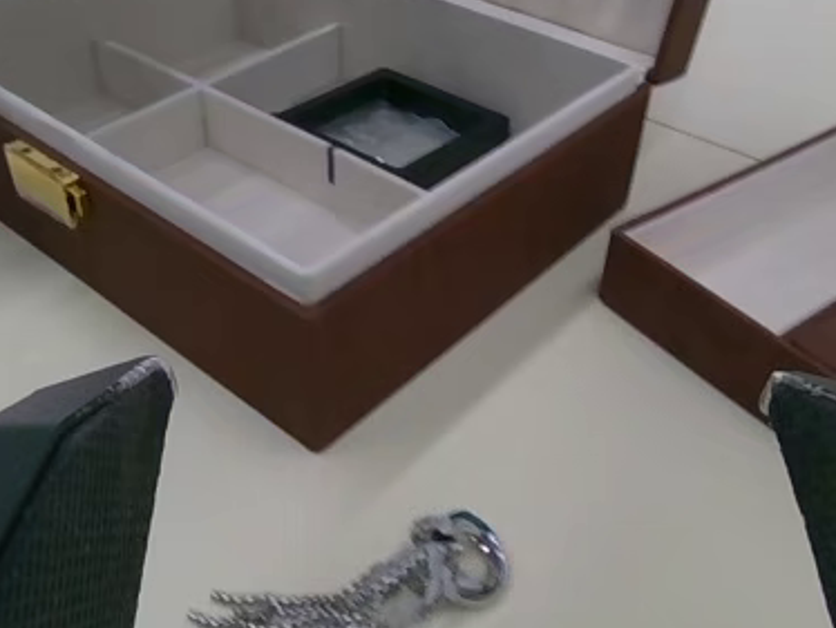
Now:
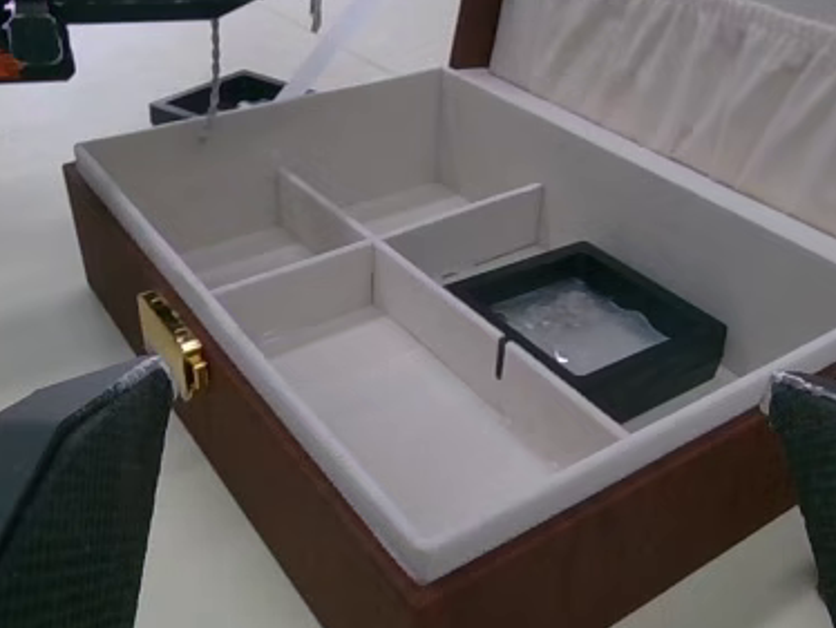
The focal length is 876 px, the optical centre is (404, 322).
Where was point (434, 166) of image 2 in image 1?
[237, 23]
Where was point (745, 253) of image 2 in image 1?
[515, 54]
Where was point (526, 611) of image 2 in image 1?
[387, 328]
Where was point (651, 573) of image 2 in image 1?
[476, 299]
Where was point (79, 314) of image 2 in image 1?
out of view
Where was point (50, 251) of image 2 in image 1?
out of view
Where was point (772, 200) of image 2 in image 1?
[531, 9]
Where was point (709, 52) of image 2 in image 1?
out of view
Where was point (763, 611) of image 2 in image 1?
[562, 317]
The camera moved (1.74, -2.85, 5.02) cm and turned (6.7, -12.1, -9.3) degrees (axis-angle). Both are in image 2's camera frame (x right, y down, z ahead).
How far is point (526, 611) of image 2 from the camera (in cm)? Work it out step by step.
Match in image 1: (387, 328)
Lens distortion: small
Without the rotation = (387, 328) rotated by (-6.7, 12.1, 9.3) degrees = (565, 444)
Shift in y = 444 - 611 = -167 px
Pixels from centre = 444 - 322 = 122 px
Depth = (focal length · move down - pixels from centre · move ahead) / shift = (876 · (-2.85) - 122 · 5.02) / (-167) = (-2496.6 - 612.44) / (-167) = -3109.04 / (-167) = 18.6 cm
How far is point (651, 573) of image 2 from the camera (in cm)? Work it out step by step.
Match in image 1: (476, 299)
Lens distortion: small
Without the rotation = (476, 299) rotated by (-6.7, 12.1, 9.3) degrees = (663, 431)
Shift in y = 431 - 573 = -142 px
Pixels from centre = 431 - 322 = 109 px
Depth = (focal length · move down - pixels from centre · move ahead) / shift = (876 · (-2.85) - 109 · 5.02) / (-142) = (-2496.6 - 547.18) / (-142) = -3043.78 / (-142) = 21.4 cm
